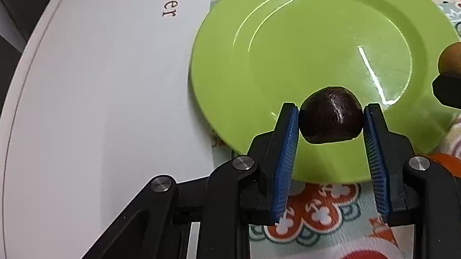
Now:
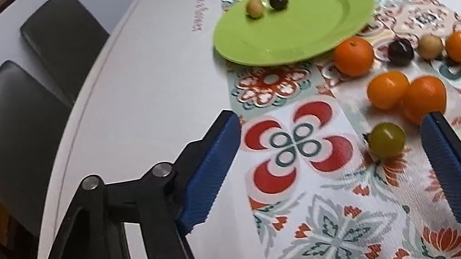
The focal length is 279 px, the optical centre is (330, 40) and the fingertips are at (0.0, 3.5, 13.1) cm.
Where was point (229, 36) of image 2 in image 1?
[213, 66]
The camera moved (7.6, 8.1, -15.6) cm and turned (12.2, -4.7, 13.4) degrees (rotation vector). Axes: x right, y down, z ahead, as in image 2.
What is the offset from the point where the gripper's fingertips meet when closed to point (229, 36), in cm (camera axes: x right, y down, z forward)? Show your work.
Same point in image 1: (213, 66)
Lens distortion: small
With the camera's turn undone = (213, 66) rotated by (-12.2, 4.7, -13.4) degrees = (250, 151)
Disparity in y = 151 − 36 = 115 px
Pixels from centre = 151 − 40 = 111 px
Depth = (focal length × move down − pixels from centre × move ahead) ÷ disparity = (279 × 8.1 − 111 × (-15.6)) ÷ 115 = (2259.9 − (-1731.6)) ÷ 115 = 3991.5 ÷ 115 = 34.7 cm
Right of the camera ≈ -13.1 cm
Down from the camera ≈ -0.5 cm
From the fingertips = (right, down, depth) − fingertips = (-13.1, -0.5, 34.7) − (0.0, 3.5, 13.1) = (-13.1, -4.0, 21.6) cm
Between the fingers? no
